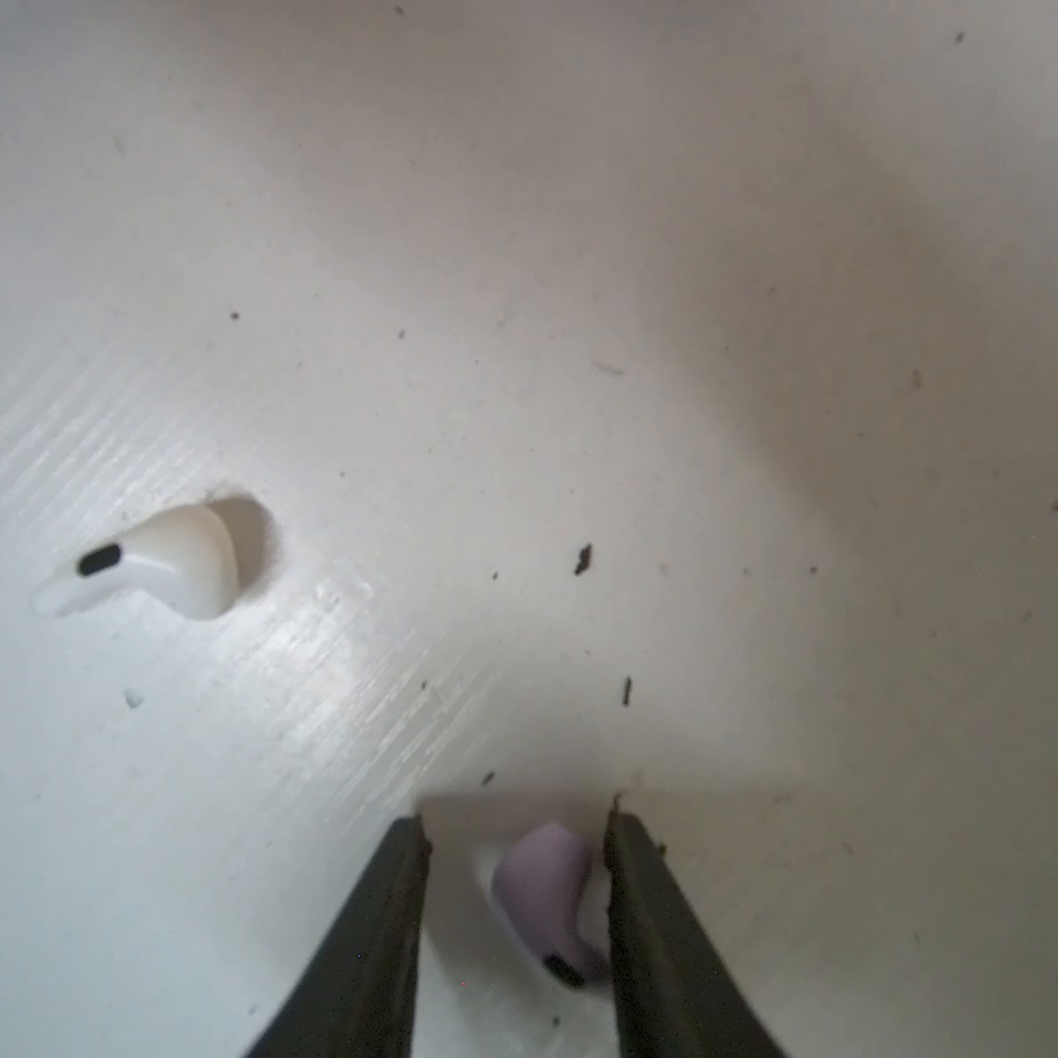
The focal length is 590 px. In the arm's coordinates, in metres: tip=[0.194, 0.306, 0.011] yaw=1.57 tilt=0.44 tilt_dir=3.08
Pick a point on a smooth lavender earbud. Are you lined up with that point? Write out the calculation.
Smooth lavender earbud: pixel (546, 893)
Where the gripper would land: (508, 845)
Offset right in the picture ≈ 0.006 m
Offset up in the picture ≈ -0.006 m
Picture right, in the arm's axes = (cos(yaw), sin(yaw)) = (cos(1.57), sin(1.57)) = (0.001, 1.000)
Picture up, in the arm's axes = (-sin(yaw), cos(yaw)) = (-1.000, 0.001)
Move = offset right × picture right + offset up × picture up = 0.006 × (0.001, 1.000) + (-0.006) × (-1.000, 0.001) = (0.006, 0.006) m
New position = tip + move = (0.194, 0.306) + (0.006, 0.006) = (0.200, 0.312) m
Distance to move = √(0.006² + 0.006²) = 0.008 m
Lined up (within 0.02 m)? 0.008 < 0.02, so yes
